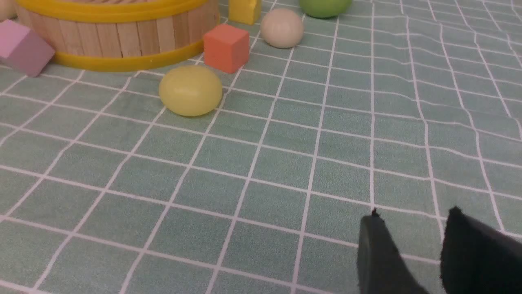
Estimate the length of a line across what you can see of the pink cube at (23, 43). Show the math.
True size ≈ 4.0 cm
Edge pixels: (10, 65), (32, 30)
Size in pixels = √((32 - 10)² + (65 - 30)²) = 41 px
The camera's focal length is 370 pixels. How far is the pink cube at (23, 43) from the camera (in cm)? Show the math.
Distance = focal length · true size / size in pixels = 370 · 4.0 / 41 = 36.1 cm
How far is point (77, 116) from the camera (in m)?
0.34
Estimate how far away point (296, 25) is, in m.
0.45
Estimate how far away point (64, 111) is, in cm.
34.4
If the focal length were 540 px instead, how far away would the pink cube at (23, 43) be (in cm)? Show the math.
Distance = focal length · true size / size in pixels = 540 · 4.0 / 41 = 52.7 cm
